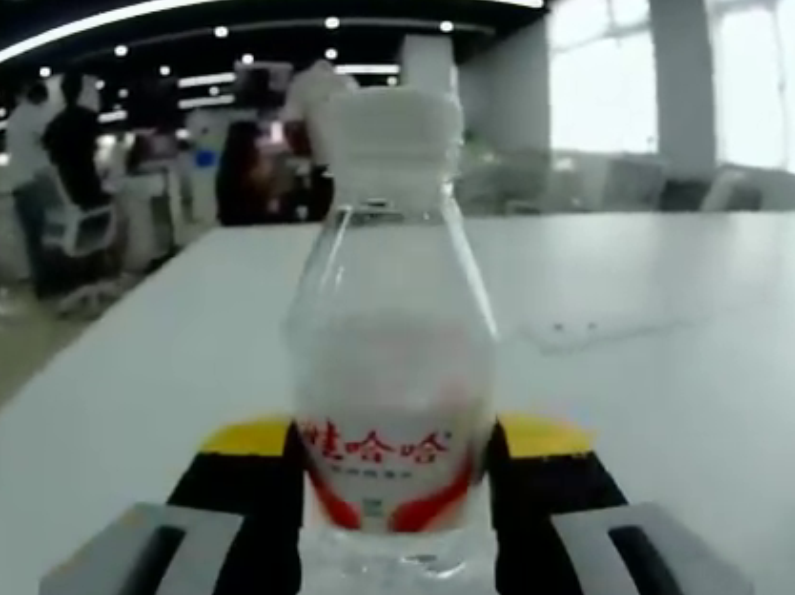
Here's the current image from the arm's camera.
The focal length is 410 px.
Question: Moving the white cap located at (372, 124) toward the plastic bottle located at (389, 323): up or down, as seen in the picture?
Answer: Down

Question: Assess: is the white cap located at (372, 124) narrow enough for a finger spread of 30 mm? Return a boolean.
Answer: True

